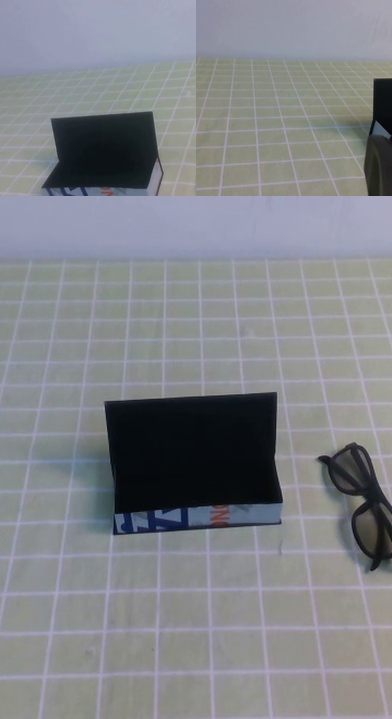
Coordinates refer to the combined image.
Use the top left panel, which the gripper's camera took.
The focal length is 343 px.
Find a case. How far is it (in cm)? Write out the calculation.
Pixel: (104, 157)
Opposite edges: (57, 157), (159, 160)
Apparent size = √((159 - 57)² + (160 - 157)²) = 102 px
Actual size ≈ 16.2 cm
Depth = focal length · actual size / apparent size = 343 · 16.2 / 102 = 54.5 cm
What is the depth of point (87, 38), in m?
0.86
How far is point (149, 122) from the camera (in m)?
0.47
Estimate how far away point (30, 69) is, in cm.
99.4
